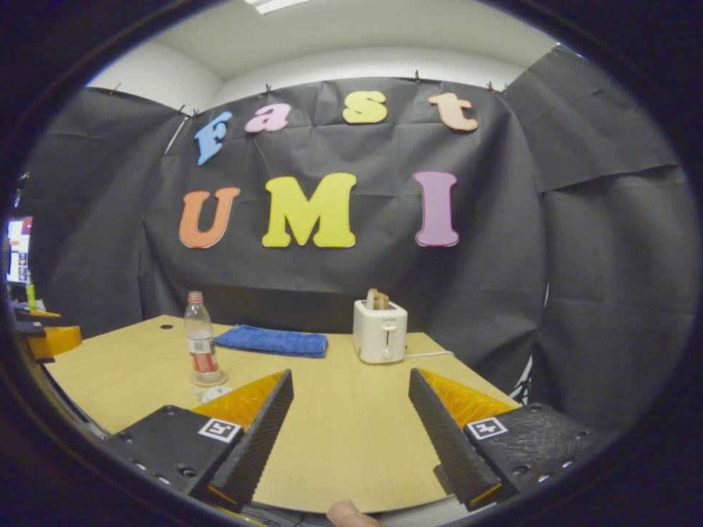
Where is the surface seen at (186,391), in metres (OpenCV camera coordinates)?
(-0.359, 0.311, 0.335)

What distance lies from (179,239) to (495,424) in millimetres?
1236

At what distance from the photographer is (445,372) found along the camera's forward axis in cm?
50.0

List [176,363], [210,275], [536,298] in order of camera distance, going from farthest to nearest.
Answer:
[210,275]
[536,298]
[176,363]

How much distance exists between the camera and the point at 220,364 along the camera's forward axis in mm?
508

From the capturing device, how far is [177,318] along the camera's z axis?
84.2cm

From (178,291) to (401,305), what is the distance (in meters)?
0.99

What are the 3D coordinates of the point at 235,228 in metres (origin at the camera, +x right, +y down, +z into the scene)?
(-0.488, -0.169, 0.891)

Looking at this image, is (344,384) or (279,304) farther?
(279,304)

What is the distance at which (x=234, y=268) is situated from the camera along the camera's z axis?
2.831 ft

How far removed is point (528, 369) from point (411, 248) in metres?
0.73

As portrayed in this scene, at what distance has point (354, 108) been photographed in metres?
0.87

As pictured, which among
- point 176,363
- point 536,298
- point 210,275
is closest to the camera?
point 176,363

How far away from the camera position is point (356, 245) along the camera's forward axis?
824mm

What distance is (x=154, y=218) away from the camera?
895 millimetres

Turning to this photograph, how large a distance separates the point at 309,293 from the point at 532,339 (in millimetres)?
887

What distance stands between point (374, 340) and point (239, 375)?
1.192 ft

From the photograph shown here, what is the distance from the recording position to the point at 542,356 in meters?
0.57

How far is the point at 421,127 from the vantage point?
803mm

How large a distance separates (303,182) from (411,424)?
36.90 inches

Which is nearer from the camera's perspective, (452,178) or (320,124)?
(452,178)

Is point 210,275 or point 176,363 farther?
point 210,275

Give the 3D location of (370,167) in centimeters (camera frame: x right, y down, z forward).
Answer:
(7.5, -42.5, 84.0)
